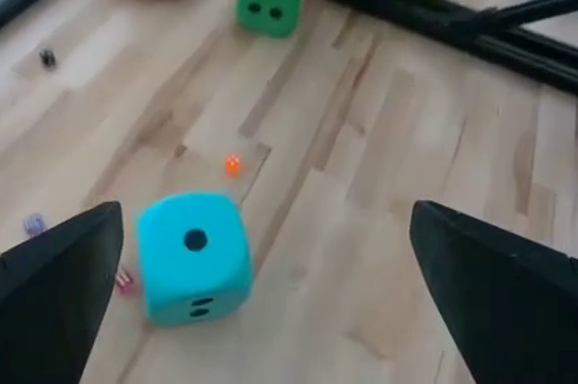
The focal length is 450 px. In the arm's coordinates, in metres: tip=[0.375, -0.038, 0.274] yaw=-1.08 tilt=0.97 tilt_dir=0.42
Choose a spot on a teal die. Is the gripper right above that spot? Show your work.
Teal die: at (195, 265)
Spot straight below the gripper: (206, 381)
Gap right in the picture ≈ -0.013 m
Gap up in the picture ≈ 0.063 m
Picture right, in the arm's axes = (cos(yaw), sin(yaw)) = (cos(-1.08), sin(-1.08)) = (0.471, -0.882)
Picture up, in the arm's axes = (-sin(yaw), cos(yaw)) = (0.882, 0.471)
Move = gap right × picture right + gap up × picture up = -0.013 × (0.471, -0.882) + 0.063 × (0.882, 0.471) = (0.049, 0.041) m
Target = tip + move = (0.375, -0.038) + (0.049, 0.041) = (0.424, 0.003) m
Distance to move = √(0.049² + 0.041²) = 0.064 m
Lined up (within 0.02 m)? 0.064 ≥ 0.02, so no
